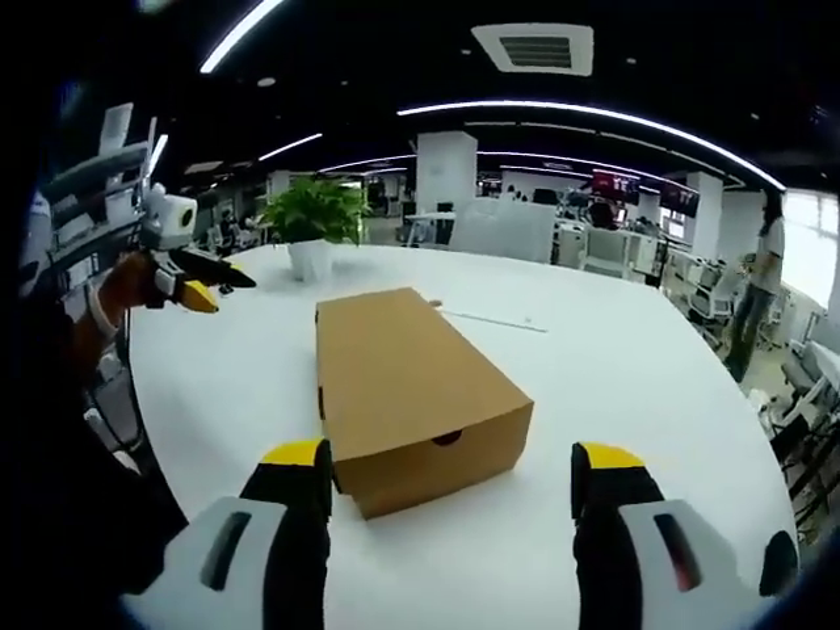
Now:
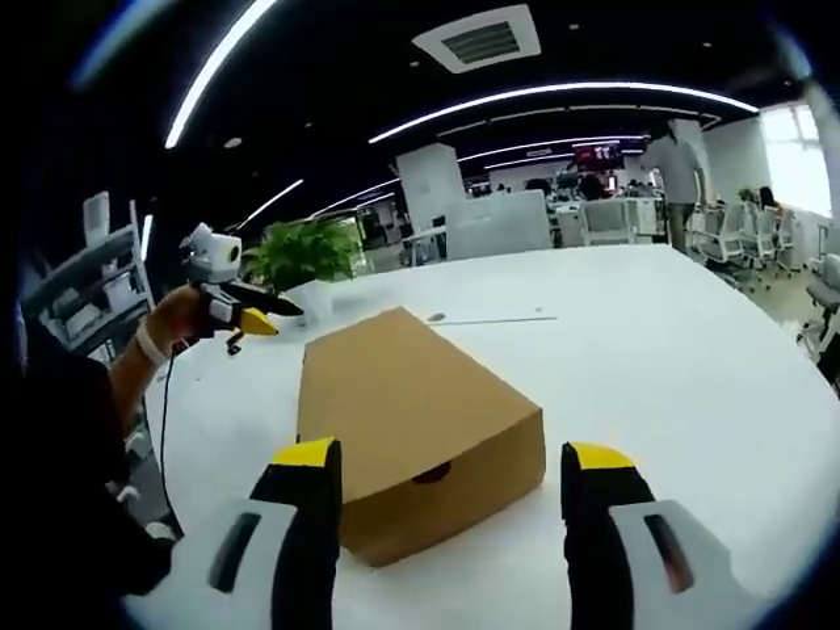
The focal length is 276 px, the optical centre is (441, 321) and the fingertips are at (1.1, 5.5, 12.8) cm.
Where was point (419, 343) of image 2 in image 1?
[426, 324]
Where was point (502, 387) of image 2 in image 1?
[501, 378]
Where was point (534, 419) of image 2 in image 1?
[526, 409]
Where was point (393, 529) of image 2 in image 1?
[387, 485]
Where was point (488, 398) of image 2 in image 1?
[487, 386]
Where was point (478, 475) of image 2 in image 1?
[471, 447]
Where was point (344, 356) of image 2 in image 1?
[359, 322]
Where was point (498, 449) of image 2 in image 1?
[491, 429]
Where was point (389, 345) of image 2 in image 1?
[397, 321]
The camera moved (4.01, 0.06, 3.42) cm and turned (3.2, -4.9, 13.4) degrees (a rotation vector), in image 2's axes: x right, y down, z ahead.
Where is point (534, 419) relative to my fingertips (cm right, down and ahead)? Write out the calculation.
In image 1: (526, 409)
Lens distortion: small
Without the rotation = (526, 409) rotated by (-3.2, 4.9, -13.4) degrees = (575, 403)
Disparity in x = 575 - 534 = 41 px
Pixels from centre = 575 - 441 = 134 px
Depth = (focal length · move right - pixels from centre · move ahead) / disparity = (276 · 4.01 - 134 · 3.42) / 41 = (1106.76 - 458.28) / 41 = 648.48 / 41 = 15.8 cm
Right of the camera ≈ 5.9 cm
Down from the camera ≈ 6.2 cm
Offset = (right, down, depth) - fingertips = (5.9, 6.2, 15.8) - (1.1, 5.5, 12.8) = (4.8, 0.7, 3.0) cm
Between the fingers? no
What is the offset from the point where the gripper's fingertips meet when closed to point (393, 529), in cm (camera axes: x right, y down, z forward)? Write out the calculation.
In image 1: (387, 485)
Lens distortion: too large to triangulate
Depth ≈ 13.3 cm
Right of the camera ≈ -3.0 cm
Down from the camera ≈ 12.9 cm
Offset = (right, down, depth) - fingertips = (-3.0, 12.9, 13.3) - (1.1, 5.5, 12.8) = (-4.1, 7.4, 0.5) cm
Between the fingers? no
